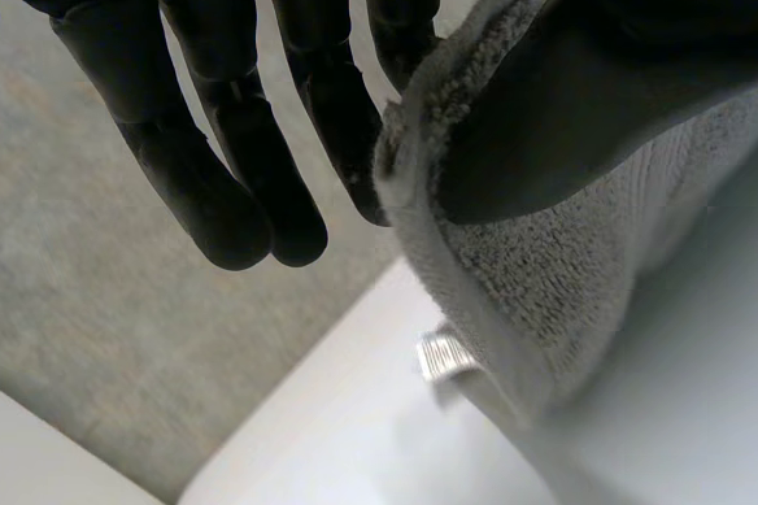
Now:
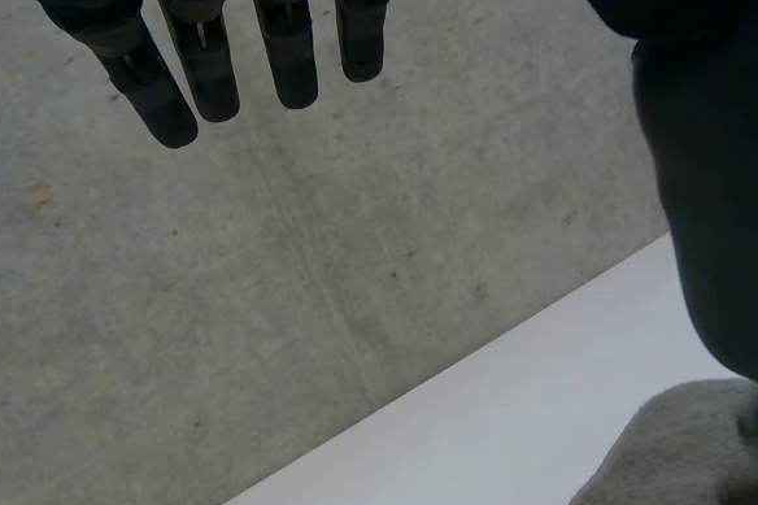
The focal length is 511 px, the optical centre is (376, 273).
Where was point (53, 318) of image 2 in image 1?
[151, 191]
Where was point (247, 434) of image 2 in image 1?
[351, 244]
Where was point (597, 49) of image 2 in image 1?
out of view
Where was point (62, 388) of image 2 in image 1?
[185, 249]
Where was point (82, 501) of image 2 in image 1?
[239, 334]
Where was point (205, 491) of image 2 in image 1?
[333, 300]
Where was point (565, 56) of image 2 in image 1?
out of view
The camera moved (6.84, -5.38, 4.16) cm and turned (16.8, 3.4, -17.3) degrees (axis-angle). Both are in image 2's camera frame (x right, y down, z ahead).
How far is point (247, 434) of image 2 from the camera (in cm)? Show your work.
Match in image 1: (351, 244)
Lens distortion: small
Corrected for the turn = (351, 244) rotated by (-16.8, -3.4, 17.3) degrees = (307, 383)
Parallax in x = 307 - 247 = 60 px
Pixels from centre = 307 - 376 = -69 px
Depth = (focal length * move right - pixels from centre * move ahead) / parallax = (511 * 6.84 - (-69) * 4.16) / 60 = (3495.24 - (-287.04)) / 60 = 3782.28 / 60 = 63.0 cm
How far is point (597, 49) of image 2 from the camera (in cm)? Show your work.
Match in image 1: out of view, so can't triangulate
Depth by eye ≈ 86.2 cm
